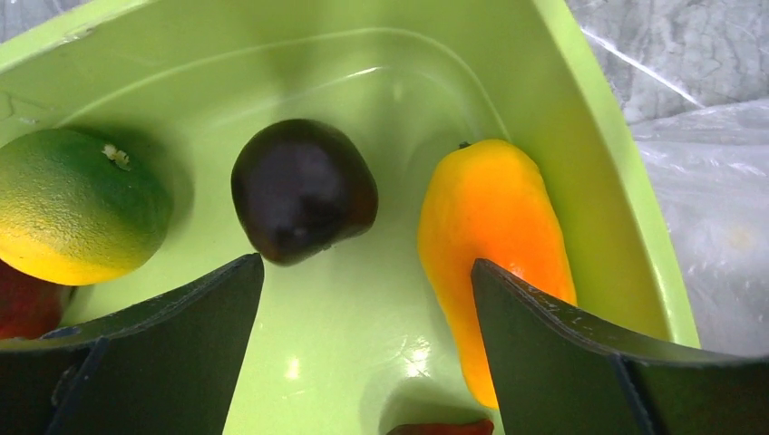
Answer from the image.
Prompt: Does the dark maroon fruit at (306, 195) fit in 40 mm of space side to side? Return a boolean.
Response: false

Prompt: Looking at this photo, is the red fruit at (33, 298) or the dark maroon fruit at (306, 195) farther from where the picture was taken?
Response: The red fruit.

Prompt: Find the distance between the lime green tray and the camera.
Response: I'd estimate 195 mm.

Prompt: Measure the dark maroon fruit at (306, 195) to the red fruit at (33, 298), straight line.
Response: It's about 157 mm.

